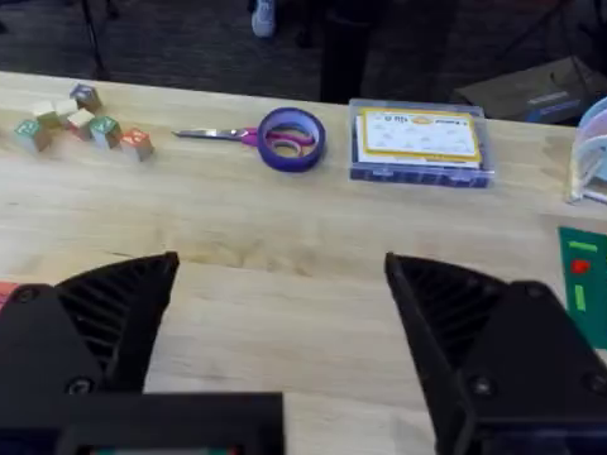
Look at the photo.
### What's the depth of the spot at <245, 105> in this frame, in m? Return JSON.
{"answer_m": 0.723}

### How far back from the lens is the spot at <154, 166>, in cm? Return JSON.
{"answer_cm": 64.3}

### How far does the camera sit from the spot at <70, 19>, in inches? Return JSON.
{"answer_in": 88.4}

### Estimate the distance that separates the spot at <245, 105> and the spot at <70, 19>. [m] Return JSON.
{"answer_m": 2.053}

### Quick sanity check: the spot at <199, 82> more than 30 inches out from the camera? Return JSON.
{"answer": true}

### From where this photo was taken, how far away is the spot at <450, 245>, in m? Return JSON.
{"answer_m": 0.594}

